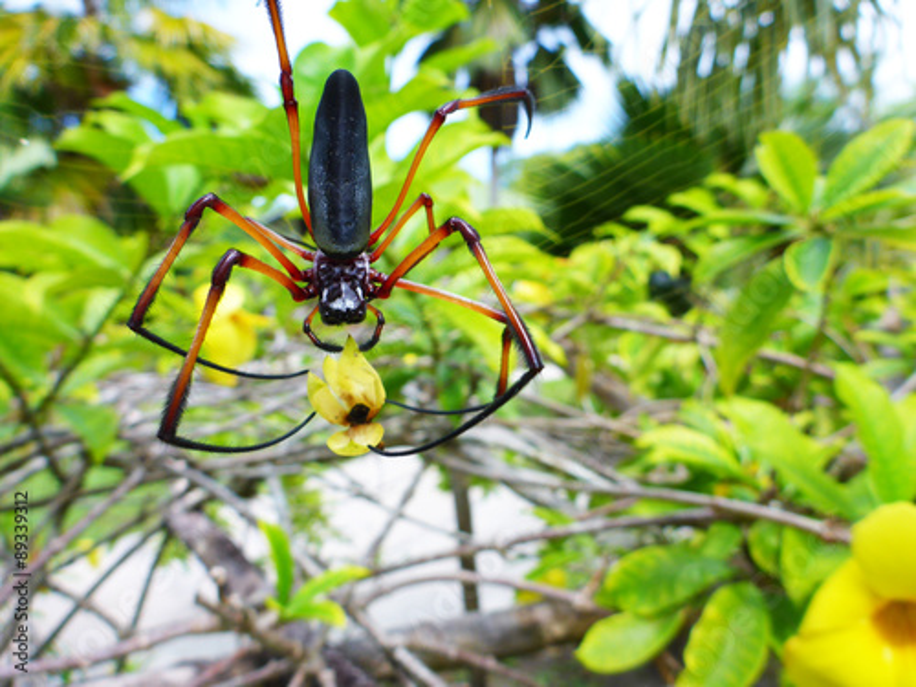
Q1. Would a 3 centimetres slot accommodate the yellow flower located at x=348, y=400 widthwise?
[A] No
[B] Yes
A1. [B]

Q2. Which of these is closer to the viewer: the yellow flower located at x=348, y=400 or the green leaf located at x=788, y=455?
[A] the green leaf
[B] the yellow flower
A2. [B]

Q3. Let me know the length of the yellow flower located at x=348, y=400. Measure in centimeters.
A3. 2.3 centimetres

